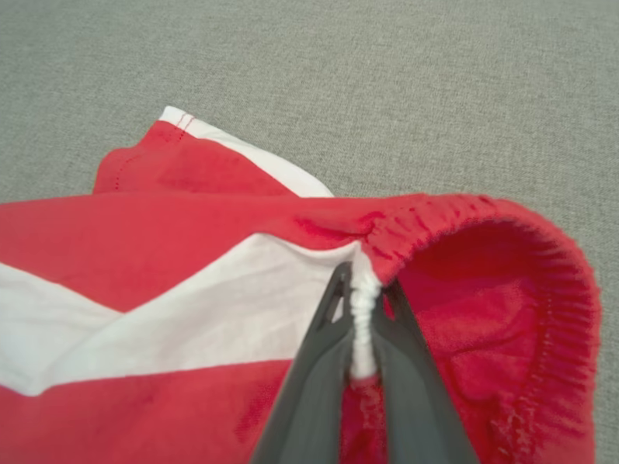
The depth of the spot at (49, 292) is 13.7 cm.
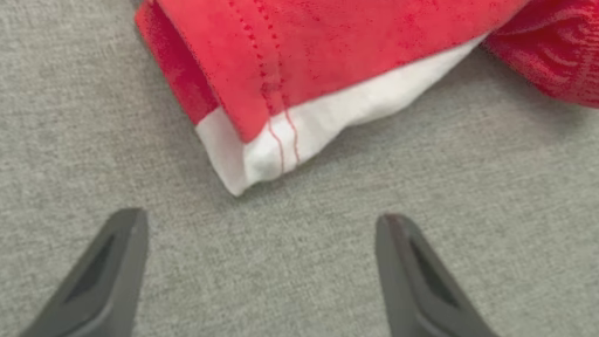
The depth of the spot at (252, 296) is 13.5 cm.
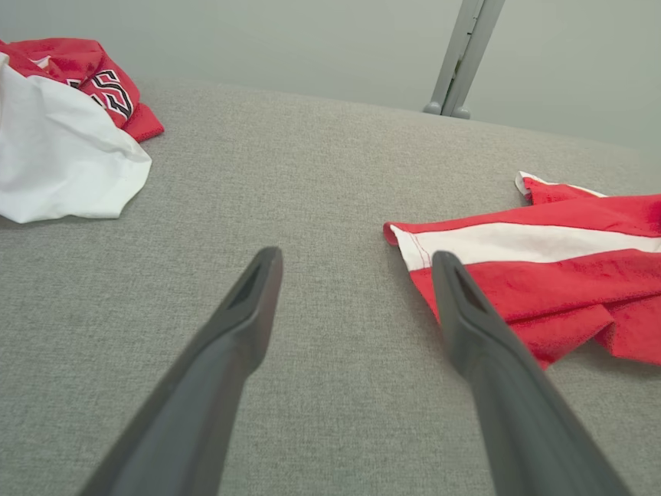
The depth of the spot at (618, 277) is 22.6 cm.
